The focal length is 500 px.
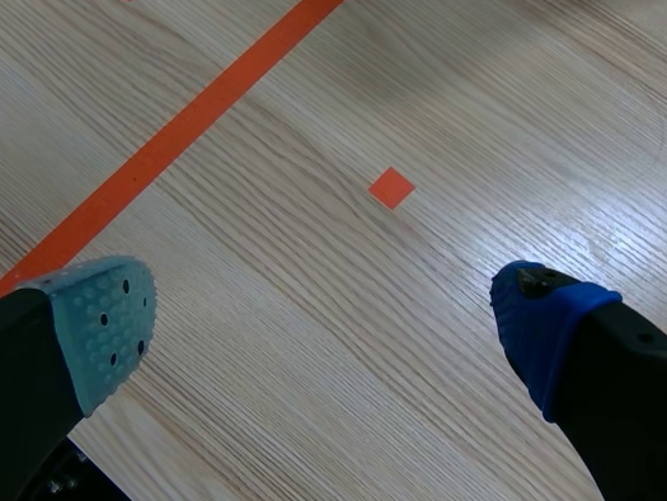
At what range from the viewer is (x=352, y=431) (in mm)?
250

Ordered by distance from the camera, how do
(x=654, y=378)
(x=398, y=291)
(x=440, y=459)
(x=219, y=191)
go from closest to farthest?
1. (x=654, y=378)
2. (x=440, y=459)
3. (x=398, y=291)
4. (x=219, y=191)

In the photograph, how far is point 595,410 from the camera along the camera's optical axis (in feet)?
0.268

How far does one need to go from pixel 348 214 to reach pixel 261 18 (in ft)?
0.480

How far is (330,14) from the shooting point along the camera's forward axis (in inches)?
12.87

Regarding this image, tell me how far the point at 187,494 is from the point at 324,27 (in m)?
0.283

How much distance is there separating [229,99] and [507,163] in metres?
0.172

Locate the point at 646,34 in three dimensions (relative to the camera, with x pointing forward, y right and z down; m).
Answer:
(0.317, 0.208, -0.144)

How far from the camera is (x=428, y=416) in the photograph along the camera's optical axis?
0.251m

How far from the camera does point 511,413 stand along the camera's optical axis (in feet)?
0.818

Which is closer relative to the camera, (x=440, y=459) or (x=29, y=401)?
(x=29, y=401)

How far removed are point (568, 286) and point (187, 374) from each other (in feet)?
0.706

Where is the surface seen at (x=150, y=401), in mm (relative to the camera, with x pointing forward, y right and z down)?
(258, -93, 77)

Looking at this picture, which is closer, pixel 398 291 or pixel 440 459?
pixel 440 459

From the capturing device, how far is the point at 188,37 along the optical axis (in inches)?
12.75

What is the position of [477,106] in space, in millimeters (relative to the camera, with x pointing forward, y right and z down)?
(304, 89, -89)

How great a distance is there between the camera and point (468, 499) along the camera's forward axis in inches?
9.37

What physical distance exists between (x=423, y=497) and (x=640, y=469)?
0.190 m

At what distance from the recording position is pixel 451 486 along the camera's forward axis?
0.788 ft

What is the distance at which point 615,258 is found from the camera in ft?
0.893

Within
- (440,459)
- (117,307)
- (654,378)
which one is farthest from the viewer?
(440,459)

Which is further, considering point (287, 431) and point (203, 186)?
point (203, 186)

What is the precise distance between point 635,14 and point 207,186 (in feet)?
0.993
